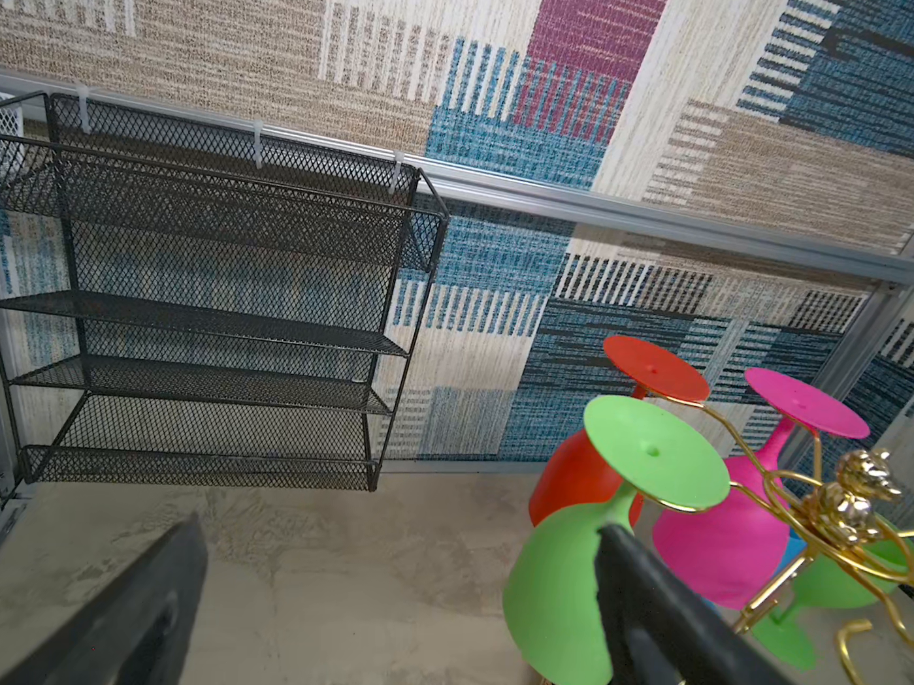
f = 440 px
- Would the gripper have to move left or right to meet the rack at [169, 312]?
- Easy: left.
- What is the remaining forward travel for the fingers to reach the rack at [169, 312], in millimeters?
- 324 mm ahead.
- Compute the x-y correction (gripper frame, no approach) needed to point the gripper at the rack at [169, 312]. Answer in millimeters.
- The gripper should go 221 mm left and 119 mm down.
